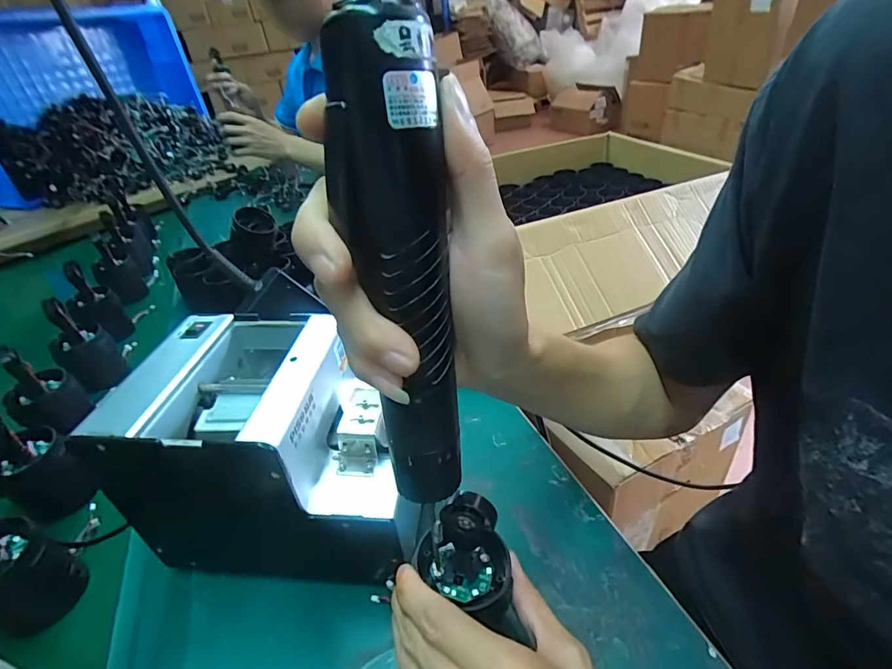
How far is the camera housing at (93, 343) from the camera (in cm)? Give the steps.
Edge pixels: (42, 303), (127, 376)
Physical size ≈ 13.1 cm
Apparent size = √((127 − 42)² + (376 − 303)²) = 112 px
Focal length ≈ 450 px
Distance = focal length × physical size ÷ apparent size = 450 × 13.1 ÷ 112 = 52.6 cm
